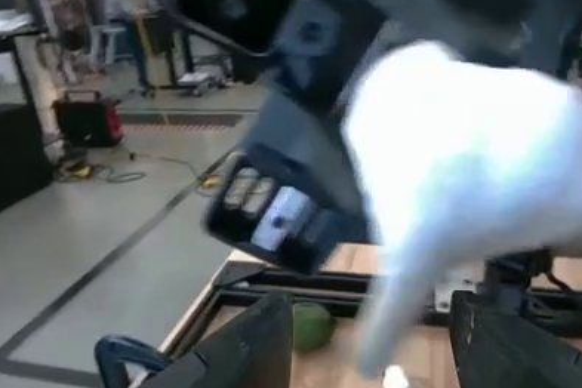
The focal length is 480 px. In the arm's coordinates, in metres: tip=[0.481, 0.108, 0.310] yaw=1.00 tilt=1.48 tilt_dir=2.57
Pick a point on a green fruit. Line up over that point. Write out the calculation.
Green fruit: pixel (316, 323)
Spot straight below the gripper: below the image
Offset right in the image ≈ -0.048 m
Offset up in the image ≈ 0.359 m
Image right, in the arm's axes = (cos(yaw), sin(yaw)) = (cos(1.00), sin(1.00)) = (0.540, 0.841)
Image up, in the arm's axes = (-sin(yaw), cos(yaw)) = (-0.841, 0.540)
Move = offset right · image right + offset up · image up = -0.048 · (0.540, 0.841) + 0.359 · (-0.841, 0.540) = (-0.328, 0.153) m
Goal = tip + move = (0.481, 0.108) + (-0.328, 0.153) = (0.153, 0.261) m
Length of the move = √((-0.328)² + 0.153²) = 0.362 m
Lined up to begin with (within 0.02 m)? 0.362 ≥ 0.02, so no
